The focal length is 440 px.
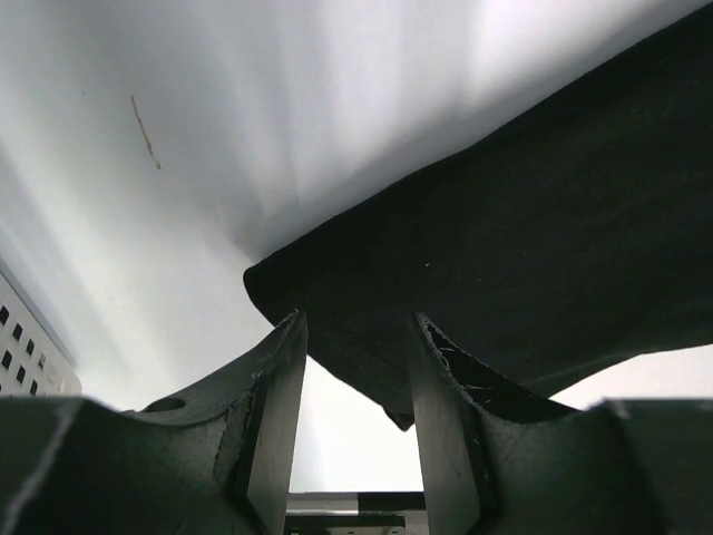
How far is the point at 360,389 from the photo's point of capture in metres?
0.216

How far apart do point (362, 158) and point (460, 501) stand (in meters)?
0.109

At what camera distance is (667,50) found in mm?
118

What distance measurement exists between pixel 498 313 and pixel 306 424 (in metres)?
0.153

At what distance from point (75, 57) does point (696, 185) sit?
19.9cm

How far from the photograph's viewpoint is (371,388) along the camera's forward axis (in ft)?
0.709

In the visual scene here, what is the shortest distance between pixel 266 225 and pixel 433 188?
66 millimetres

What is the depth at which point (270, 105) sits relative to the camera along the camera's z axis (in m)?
0.136

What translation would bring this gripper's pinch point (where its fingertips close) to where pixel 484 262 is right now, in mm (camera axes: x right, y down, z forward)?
(50, -21, 20)

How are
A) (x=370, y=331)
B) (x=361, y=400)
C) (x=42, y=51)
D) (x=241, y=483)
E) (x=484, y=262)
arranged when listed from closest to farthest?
(x=241, y=483) → (x=42, y=51) → (x=484, y=262) → (x=370, y=331) → (x=361, y=400)

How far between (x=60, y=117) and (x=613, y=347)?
23.3 cm

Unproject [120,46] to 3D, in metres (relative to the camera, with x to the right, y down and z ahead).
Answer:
(-0.069, -0.065, 0.124)

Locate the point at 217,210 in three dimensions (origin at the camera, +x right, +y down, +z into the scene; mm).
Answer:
(-54, -23, 164)

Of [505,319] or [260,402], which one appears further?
[505,319]

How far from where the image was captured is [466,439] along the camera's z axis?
0.232 feet

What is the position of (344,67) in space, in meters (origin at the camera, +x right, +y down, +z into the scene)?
(-0.005, -0.060, 0.129)

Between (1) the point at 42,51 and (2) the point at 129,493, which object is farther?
(1) the point at 42,51

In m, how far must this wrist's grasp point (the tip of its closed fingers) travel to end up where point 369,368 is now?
0.065

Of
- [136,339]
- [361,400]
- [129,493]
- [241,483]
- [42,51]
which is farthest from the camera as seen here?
[361,400]

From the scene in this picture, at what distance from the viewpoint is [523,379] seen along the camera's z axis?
0.213m

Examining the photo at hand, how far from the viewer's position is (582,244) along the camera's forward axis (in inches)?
6.44

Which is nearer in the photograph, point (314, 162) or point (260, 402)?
point (260, 402)

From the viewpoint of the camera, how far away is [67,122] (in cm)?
14.0

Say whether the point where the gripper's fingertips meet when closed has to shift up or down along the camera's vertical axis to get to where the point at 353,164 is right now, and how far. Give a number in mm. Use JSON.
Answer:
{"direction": "up", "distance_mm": 55}

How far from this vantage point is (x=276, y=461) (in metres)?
0.100

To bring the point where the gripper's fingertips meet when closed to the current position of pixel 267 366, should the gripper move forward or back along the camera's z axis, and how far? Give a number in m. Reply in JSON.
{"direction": "back", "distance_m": 0.053}

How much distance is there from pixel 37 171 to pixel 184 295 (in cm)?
7.3
